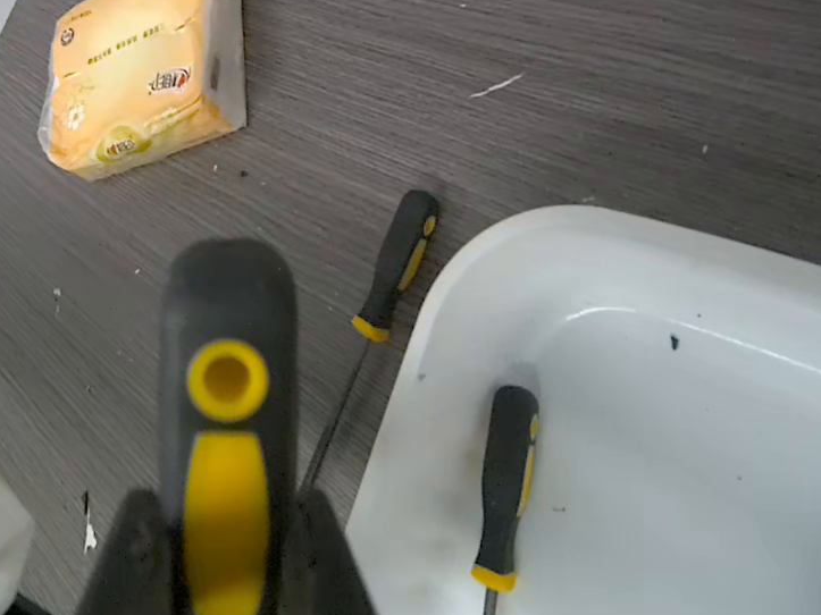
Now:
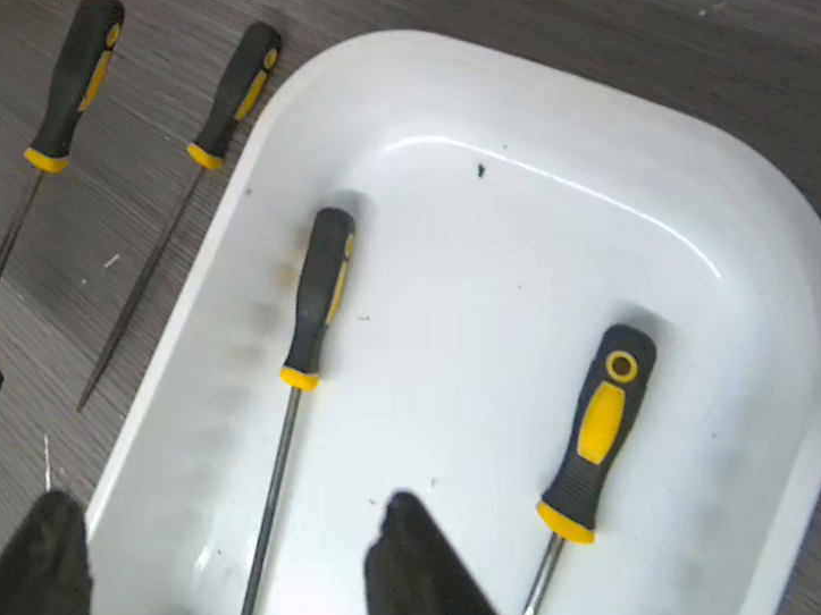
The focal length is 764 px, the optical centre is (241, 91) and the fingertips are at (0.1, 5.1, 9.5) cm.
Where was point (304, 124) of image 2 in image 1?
[474, 301]
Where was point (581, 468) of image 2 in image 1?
out of view
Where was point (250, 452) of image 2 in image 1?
out of view
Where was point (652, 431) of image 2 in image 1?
out of view
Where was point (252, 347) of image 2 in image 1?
[439, 540]
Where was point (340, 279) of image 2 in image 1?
[527, 466]
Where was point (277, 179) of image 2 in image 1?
[450, 360]
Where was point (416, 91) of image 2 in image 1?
[592, 265]
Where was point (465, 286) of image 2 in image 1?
[673, 475]
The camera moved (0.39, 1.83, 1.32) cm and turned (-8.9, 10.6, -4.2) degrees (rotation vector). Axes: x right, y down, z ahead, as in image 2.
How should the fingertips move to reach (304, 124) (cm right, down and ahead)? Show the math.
Match in image 1: (474, 301)
Lens distortion: small, but non-square pixels can throw off triangulation
Estimated depth ~ 26.1 cm
Right of the camera = (x - centre x) * depth / focal length = (304 - 241) * 26.1 / 764 = 2.2 cm
Down from the camera = (y - centre y) * depth / focal length = (124 - 91) * 26.1 / 764 = 1.1 cm
Offset = (right, down, depth) - fingertips = (2.2, 1.1, 26.1) - (0.1, 5.1, 9.5) = (2.1, -4.0, 16.6) cm
If I closed now, would that point be between the fingertips? no
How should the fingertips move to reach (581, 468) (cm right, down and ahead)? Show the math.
Match in image 1: out of view, so can't triangulate
Estimated depth ~ 22.9 cm
Right of the camera ~ 10.3 cm
Down from the camera ~ 10.6 cm
Offset = (right, down, depth) - fingertips = (10.3, 10.6, 22.9) - (0.1, 5.1, 9.5) = (10.2, 5.5, 13.4) cm
If I closed now, would that point be between the fingertips? no
